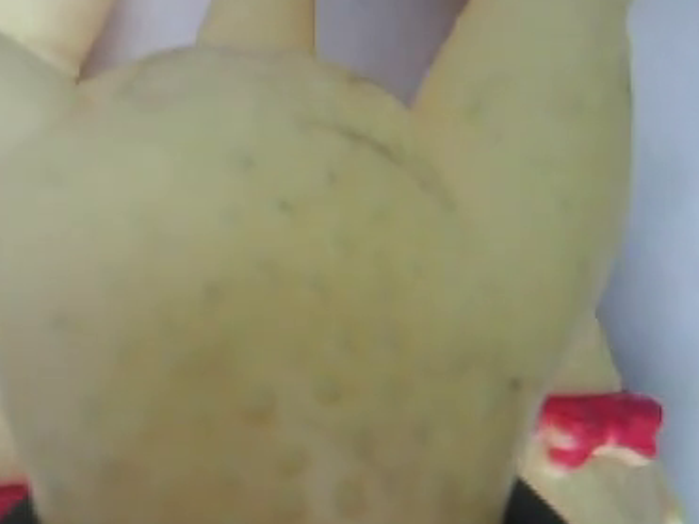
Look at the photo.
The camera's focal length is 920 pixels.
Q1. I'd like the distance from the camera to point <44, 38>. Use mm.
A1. 188 millimeters

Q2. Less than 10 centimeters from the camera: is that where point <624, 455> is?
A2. Nope

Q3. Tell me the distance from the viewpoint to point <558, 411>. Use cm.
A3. 17.7 centimeters

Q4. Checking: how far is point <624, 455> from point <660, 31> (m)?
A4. 0.099 meters

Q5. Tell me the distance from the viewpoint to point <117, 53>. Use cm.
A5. 22.1 centimeters

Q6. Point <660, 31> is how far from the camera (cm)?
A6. 22.2 centimeters

